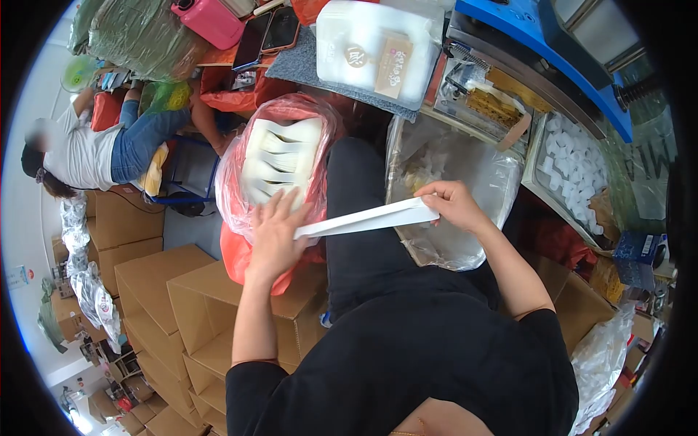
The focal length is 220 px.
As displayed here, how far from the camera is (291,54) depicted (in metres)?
0.35

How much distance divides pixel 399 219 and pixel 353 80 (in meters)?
0.25

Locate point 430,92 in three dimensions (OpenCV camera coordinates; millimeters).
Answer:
(148, -206, 320)

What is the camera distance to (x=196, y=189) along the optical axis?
3.989 feet

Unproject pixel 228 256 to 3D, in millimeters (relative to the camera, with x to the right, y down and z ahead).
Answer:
(-292, 108, 508)

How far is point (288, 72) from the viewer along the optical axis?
0.35m

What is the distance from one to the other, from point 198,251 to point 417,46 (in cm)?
155.1

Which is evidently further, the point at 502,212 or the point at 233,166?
the point at 233,166

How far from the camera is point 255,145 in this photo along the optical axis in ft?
1.61

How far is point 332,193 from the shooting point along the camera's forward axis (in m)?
0.43

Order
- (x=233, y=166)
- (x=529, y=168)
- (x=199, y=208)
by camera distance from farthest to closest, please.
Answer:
(x=199, y=208), (x=233, y=166), (x=529, y=168)

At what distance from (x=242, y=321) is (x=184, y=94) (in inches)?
26.33

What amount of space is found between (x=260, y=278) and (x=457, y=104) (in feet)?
1.35

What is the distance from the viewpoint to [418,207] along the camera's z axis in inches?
14.44

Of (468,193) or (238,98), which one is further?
(238,98)

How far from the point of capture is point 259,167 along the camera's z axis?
497mm

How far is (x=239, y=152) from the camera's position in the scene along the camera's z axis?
500 millimetres

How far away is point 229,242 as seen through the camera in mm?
510

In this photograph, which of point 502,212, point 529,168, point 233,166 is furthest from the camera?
point 233,166

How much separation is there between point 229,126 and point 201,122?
1.233 feet

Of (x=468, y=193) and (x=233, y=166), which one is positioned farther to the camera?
(x=233, y=166)

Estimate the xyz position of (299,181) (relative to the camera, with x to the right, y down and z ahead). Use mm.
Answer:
(-98, -73, 492)

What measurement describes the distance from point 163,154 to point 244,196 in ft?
2.08
